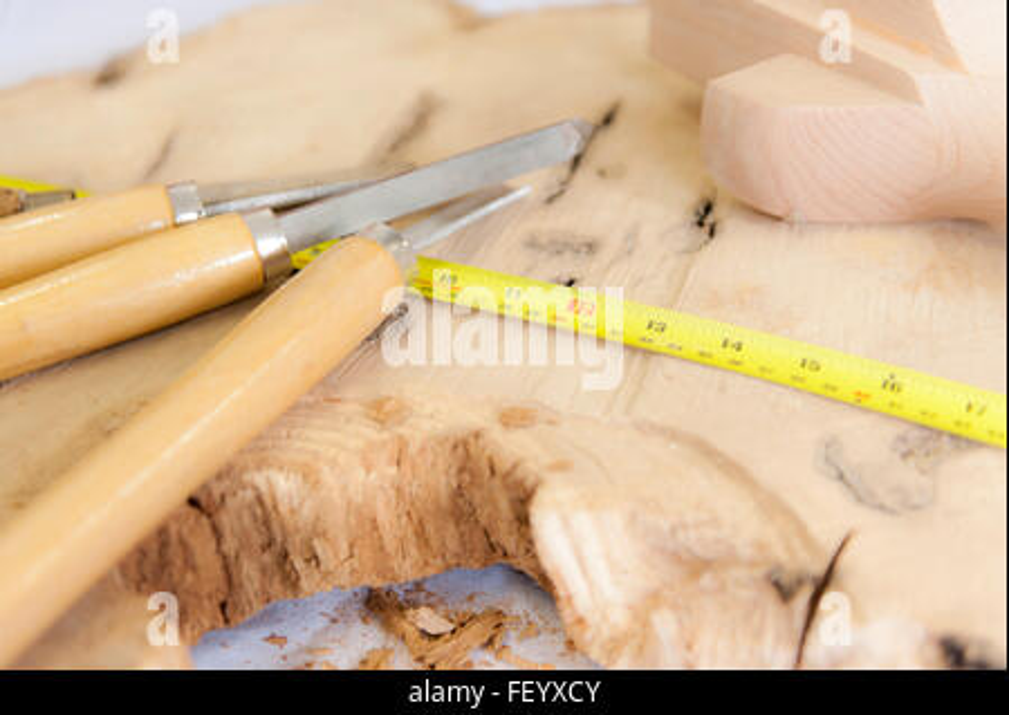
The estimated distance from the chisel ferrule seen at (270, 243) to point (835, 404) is eighteen centimetres.
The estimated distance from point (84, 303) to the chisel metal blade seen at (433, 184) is twelve centimetres.
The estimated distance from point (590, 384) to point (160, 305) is thirteen centimetres.
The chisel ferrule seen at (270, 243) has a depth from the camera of fifty centimetres.
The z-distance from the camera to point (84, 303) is forty-seven centimetres.
